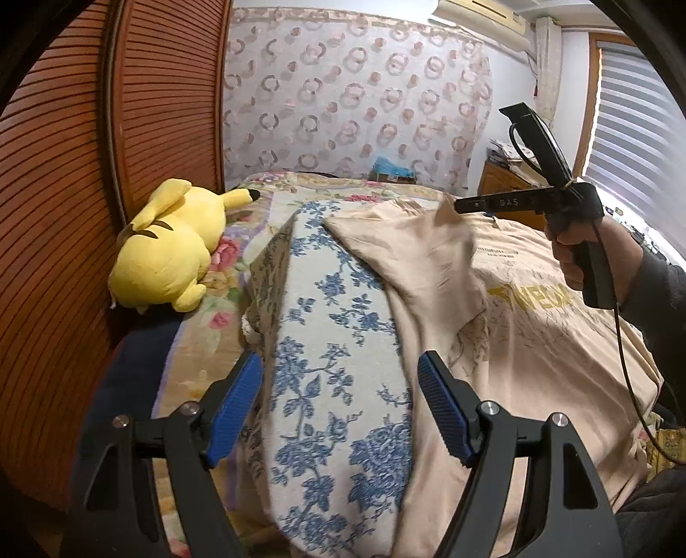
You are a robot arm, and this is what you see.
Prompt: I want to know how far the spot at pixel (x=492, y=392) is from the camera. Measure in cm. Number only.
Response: 17.6

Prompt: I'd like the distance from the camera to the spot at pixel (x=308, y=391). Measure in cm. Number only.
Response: 17.4

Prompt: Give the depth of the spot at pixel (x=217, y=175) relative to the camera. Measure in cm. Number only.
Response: 107.2

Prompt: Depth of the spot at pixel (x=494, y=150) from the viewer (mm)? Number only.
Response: 1850

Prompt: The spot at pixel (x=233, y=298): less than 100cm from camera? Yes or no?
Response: Yes

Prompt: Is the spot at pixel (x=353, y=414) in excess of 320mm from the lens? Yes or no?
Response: No

